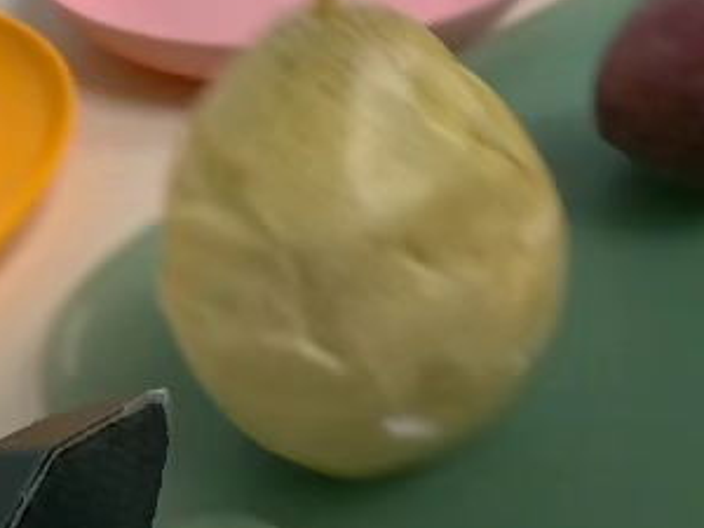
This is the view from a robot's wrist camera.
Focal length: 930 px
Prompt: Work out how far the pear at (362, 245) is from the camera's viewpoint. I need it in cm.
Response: 13.9

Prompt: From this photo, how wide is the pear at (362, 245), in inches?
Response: 2.9

